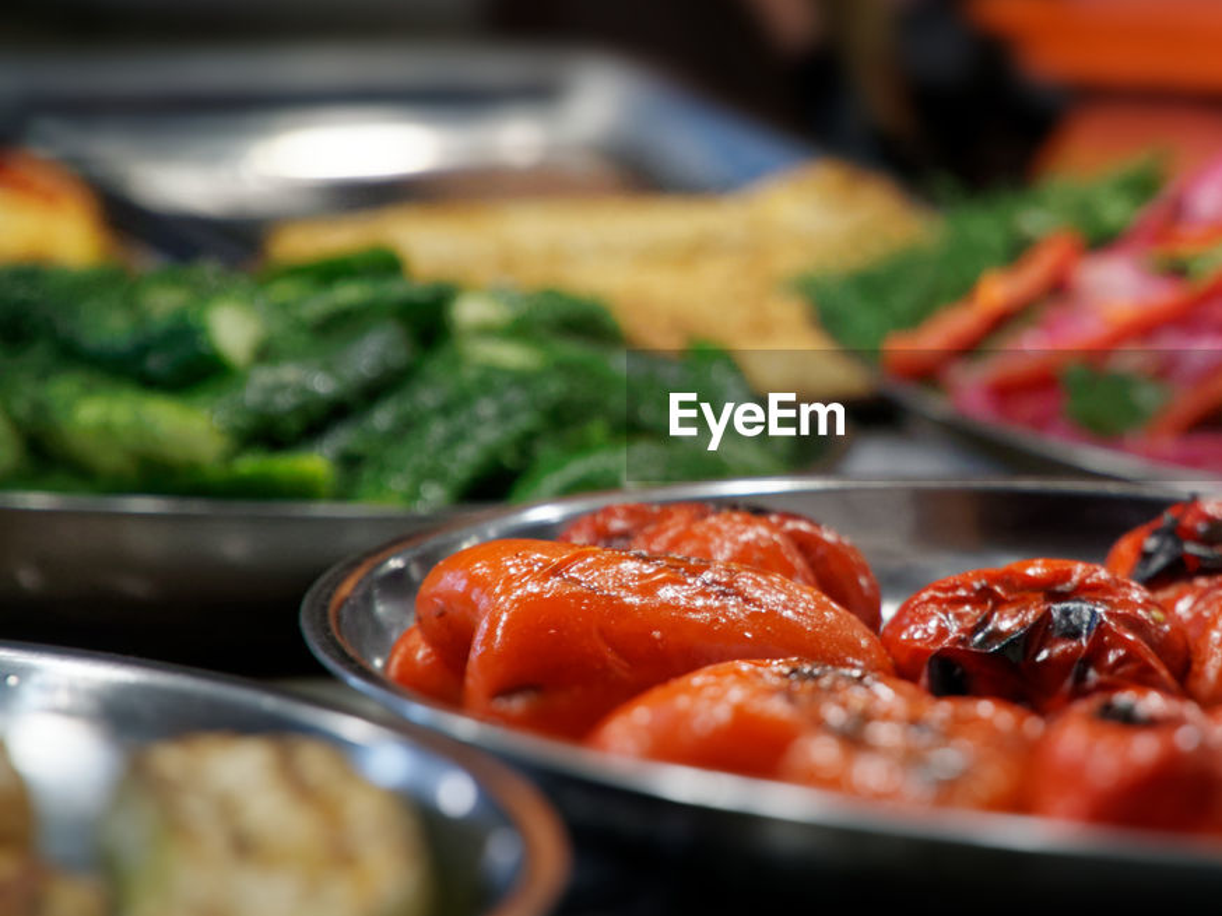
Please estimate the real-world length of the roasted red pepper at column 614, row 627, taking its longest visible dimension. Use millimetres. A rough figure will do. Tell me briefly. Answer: 111 mm, roughly.
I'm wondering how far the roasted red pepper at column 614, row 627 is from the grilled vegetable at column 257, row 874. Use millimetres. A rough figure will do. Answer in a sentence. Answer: The distance is about 116 mm.
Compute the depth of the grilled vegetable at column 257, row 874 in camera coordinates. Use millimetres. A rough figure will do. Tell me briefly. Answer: 605 mm from the camera.
